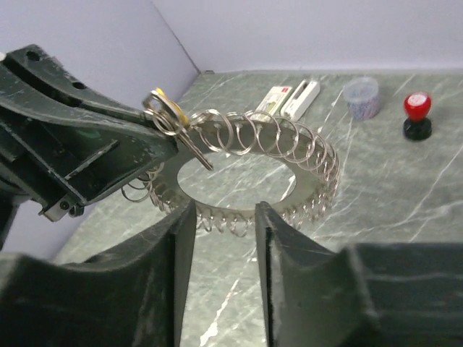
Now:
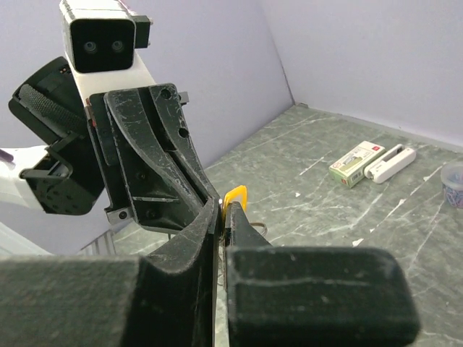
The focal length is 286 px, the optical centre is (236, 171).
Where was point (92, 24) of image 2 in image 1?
moved
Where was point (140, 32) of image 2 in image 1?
moved
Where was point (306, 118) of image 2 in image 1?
[215, 83]
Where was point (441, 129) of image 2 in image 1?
[334, 58]
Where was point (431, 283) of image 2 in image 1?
[361, 189]
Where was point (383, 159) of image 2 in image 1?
[293, 98]
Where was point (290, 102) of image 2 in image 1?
[195, 72]
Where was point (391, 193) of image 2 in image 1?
[309, 125]
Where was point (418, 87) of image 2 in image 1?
[304, 24]
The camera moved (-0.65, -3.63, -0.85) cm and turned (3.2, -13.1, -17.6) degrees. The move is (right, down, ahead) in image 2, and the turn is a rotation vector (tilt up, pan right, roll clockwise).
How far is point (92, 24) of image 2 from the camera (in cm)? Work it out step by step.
Match in image 1: it moved, so can't triangulate
Depth by eye ≈ 18.1 cm
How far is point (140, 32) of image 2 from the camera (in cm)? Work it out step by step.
Match in image 1: it moved, so can't triangulate
Depth by eye ≈ 20.6 cm
